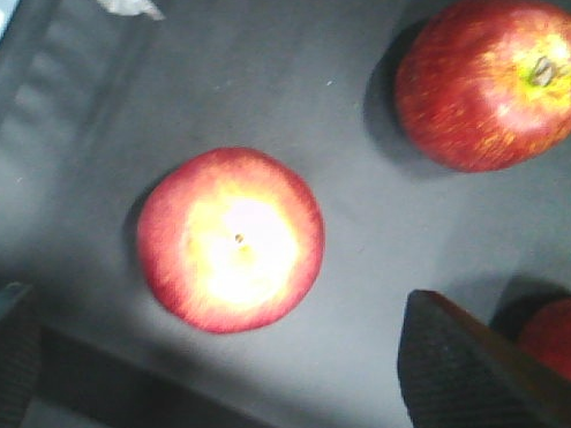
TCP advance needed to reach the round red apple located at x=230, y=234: 10.1 centimetres.
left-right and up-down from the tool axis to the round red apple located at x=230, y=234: Right by 0.3 centimetres; down by 2.8 centimetres.
